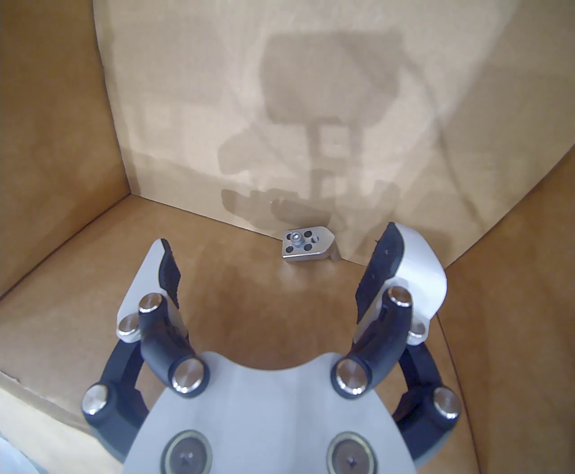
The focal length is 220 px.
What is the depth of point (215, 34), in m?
0.109
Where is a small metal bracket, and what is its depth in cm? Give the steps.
Position in the image: (308, 242)
Opposite edges: (282, 244), (336, 243)
Span in the image = √((336 − 282)² + (244 − 243)²) = 54 px
Actual span ≈ 4.3 cm
Distance = focal length × actual span ÷ span in the image = 220 × 4.3 ÷ 54 = 17.5 cm
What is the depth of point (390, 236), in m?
0.095
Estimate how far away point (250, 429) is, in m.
0.050
